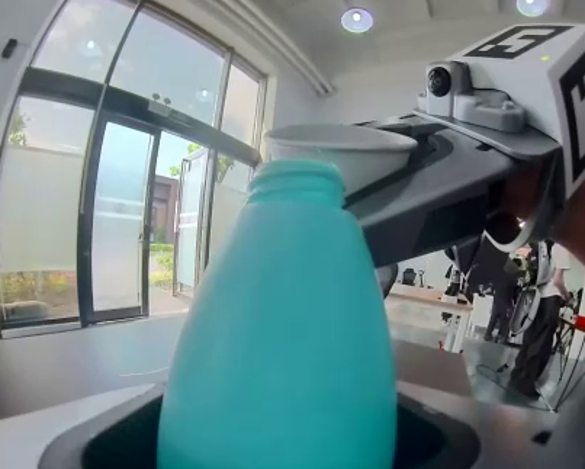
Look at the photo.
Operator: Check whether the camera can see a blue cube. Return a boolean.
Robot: False
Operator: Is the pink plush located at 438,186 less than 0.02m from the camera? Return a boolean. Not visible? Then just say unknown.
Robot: unknown
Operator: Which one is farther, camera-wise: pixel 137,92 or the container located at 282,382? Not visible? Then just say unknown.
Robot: Pixel 137,92
